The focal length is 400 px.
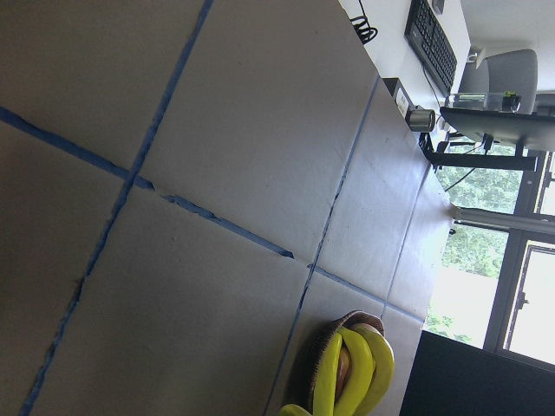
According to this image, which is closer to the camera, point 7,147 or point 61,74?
point 7,147

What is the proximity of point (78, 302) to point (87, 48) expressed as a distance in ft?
0.75

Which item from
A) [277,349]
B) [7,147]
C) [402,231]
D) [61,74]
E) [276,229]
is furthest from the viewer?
[402,231]

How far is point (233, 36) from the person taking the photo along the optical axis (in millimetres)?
477

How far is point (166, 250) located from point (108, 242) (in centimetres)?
7.1

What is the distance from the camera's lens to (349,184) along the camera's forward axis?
76.4cm

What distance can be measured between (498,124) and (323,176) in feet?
1.96

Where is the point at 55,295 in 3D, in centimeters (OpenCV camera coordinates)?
(-19.8, 7.6, 35.8)

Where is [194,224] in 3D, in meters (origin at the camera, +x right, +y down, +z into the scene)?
(-0.098, 0.017, 0.474)

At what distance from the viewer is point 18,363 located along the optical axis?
0.34 m

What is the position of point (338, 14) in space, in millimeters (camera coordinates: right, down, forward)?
(97, -313, 644)

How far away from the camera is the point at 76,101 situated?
34.7cm

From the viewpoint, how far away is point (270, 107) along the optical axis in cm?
54.9

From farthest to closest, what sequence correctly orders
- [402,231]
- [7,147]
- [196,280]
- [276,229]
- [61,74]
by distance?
[402,231], [276,229], [196,280], [61,74], [7,147]

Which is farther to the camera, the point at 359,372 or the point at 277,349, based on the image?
the point at 359,372

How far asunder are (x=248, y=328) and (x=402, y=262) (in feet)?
2.00

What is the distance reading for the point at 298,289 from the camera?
678 mm

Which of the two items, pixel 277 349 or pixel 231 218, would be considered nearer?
pixel 231 218

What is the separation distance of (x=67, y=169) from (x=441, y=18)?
1304 mm

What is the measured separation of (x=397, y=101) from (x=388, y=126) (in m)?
0.14

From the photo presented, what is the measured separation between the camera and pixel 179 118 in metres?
0.43

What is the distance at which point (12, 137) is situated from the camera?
1.027 ft

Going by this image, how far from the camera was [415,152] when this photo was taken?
40.09 inches
